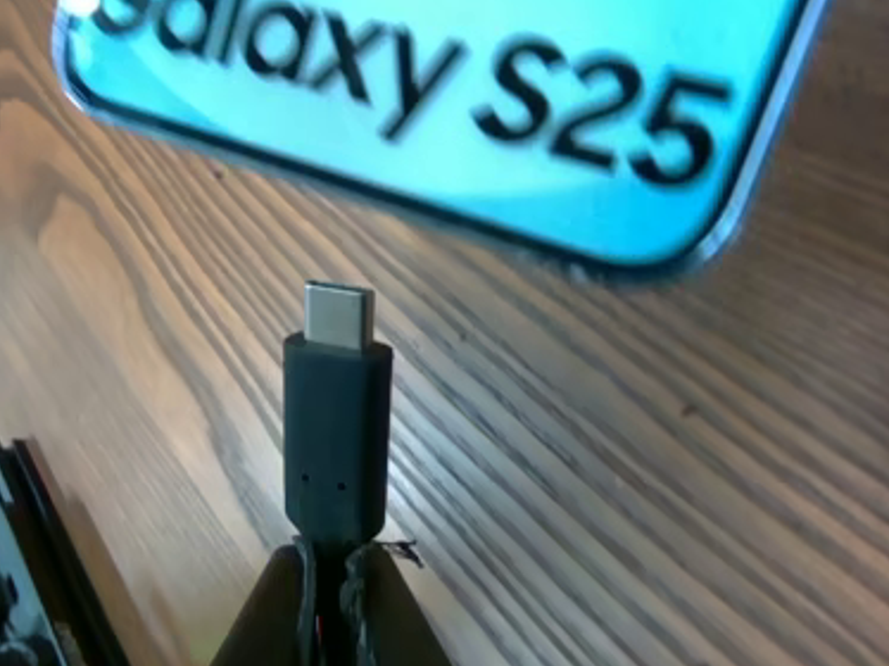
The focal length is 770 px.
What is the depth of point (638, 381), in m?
0.176
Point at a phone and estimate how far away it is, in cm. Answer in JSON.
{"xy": [488, 48], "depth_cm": 6.6}
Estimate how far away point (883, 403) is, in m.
0.143
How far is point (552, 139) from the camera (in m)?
0.064
